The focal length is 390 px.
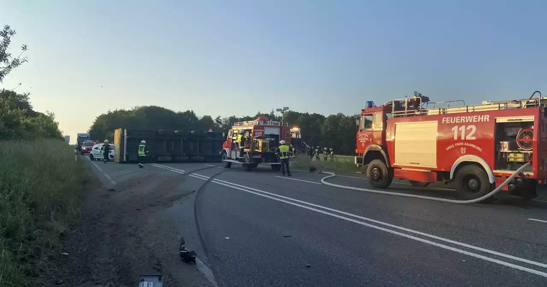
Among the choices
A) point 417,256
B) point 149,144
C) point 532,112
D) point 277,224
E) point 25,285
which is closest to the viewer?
point 25,285

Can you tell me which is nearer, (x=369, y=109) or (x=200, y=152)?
(x=369, y=109)

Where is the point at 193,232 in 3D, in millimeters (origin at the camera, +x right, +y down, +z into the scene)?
(-1376, 1530, 6625)

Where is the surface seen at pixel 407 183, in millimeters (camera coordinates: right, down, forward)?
(5090, 1518, 14656)

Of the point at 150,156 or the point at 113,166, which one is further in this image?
the point at 150,156

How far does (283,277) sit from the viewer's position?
4.51 m

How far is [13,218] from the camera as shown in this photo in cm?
502

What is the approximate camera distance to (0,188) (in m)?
5.84

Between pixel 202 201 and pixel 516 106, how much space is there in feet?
27.2

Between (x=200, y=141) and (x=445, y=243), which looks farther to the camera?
(x=200, y=141)

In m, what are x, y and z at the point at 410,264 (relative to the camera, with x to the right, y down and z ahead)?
(1.75, 1.54, 4.90)

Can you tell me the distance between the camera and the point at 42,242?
521cm

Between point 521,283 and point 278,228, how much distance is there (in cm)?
378

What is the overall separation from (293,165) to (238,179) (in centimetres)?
940

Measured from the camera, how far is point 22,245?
4719mm

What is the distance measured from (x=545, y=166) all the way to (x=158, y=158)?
24.6 meters

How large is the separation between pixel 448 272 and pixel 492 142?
6.09m

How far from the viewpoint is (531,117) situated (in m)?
8.89

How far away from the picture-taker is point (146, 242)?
5.89 m

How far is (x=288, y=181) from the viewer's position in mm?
14945

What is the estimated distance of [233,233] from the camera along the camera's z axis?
6.59 meters

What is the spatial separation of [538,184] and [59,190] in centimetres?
1081

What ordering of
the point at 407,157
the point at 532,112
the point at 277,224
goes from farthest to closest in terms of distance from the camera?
the point at 407,157, the point at 532,112, the point at 277,224
